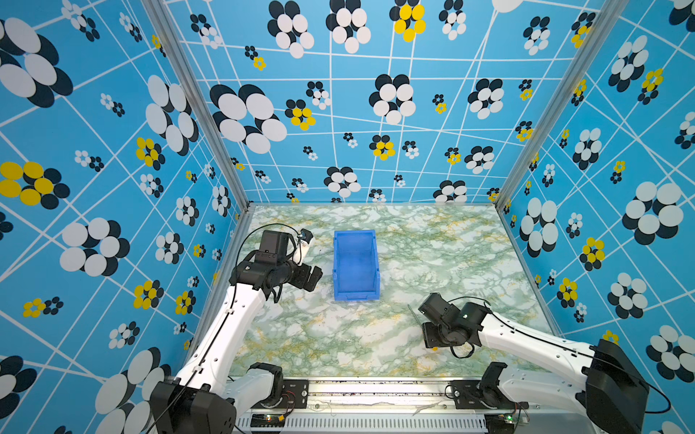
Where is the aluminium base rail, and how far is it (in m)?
(341, 405), 0.735 m
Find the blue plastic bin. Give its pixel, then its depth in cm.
(355, 263), 102.7 cm
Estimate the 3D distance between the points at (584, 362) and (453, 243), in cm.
67.5
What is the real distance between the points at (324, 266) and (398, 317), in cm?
33.2
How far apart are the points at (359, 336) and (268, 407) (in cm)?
31.6
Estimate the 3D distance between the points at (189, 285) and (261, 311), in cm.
25.0
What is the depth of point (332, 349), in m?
0.834
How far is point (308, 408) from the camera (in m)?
0.733
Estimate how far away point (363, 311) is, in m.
0.908
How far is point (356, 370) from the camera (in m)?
0.792
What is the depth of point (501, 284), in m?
0.967
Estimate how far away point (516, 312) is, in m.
0.902
